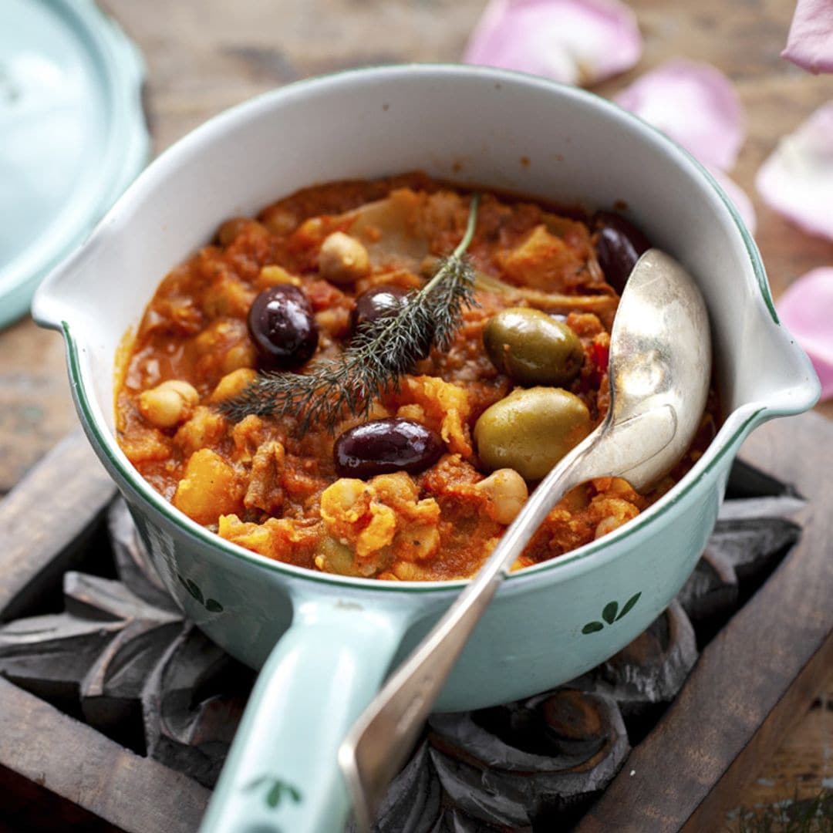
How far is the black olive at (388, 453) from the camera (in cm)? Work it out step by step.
Opposite edges: (333, 455), (444, 445)
True size ≈ 2.4 cm
Size in the image = √((444 − 333)² + (455 − 445)²) = 111 px
Focal length ≈ 1900 px
Depth = focal length × true size / size in the image = 1900 × 2.4 / 111 = 41.1 cm
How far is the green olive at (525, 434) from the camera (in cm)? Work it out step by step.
Opposite edges: (474, 431), (591, 431)
True size ≈ 2.5 cm
Size in the image = 591 − 474 = 117 px
Depth = focal length × true size / size in the image = 1900 × 2.5 / 117 = 40.6 cm
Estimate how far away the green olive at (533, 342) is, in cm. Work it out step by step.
Opposite edges: (484, 348), (583, 348)
True size ≈ 2.2 cm
Size in the image = 583 − 484 = 99 px
Depth = focal length × true size / size in the image = 1900 × 2.2 / 99 = 42.2 cm
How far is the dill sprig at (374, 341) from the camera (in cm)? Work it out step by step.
Opposite edges: (222, 412), (480, 199)
True size ≈ 7.5 cm
Size in the image = √((480 − 222)² + (412 − 199)²) = 335 px
Depth = focal length × true size / size in the image = 1900 × 7.5 / 335 = 42.5 cm
